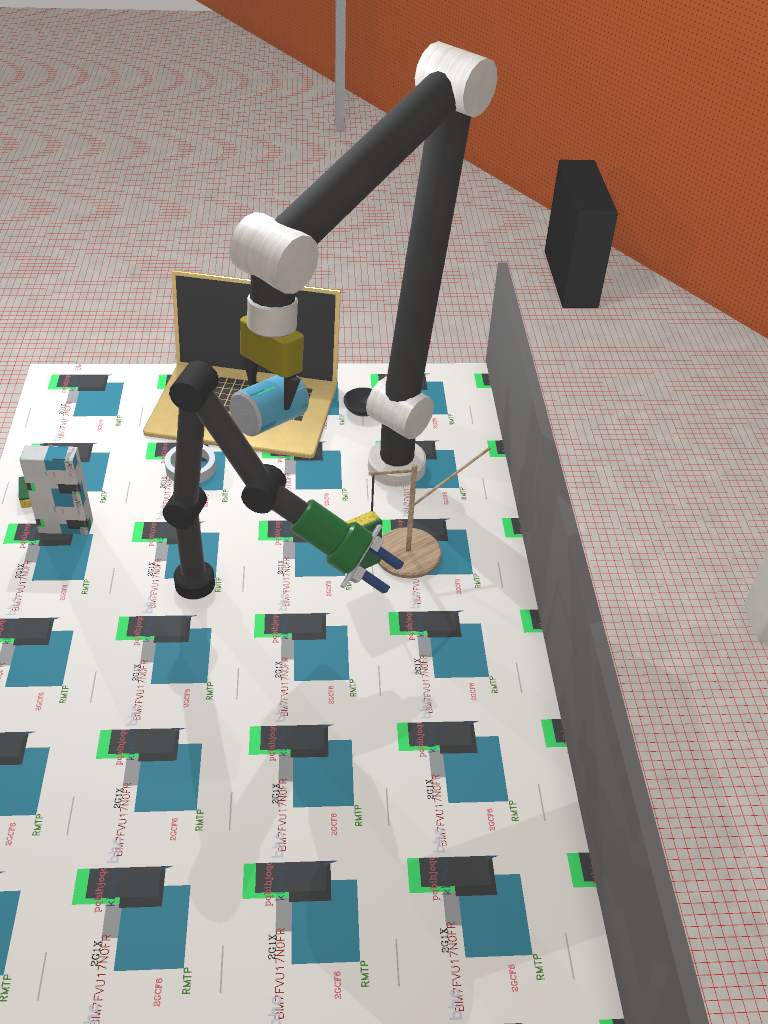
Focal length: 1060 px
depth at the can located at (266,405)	5.3 ft
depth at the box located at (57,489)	6.1 ft
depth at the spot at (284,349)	5.1 ft
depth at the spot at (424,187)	5.7 ft
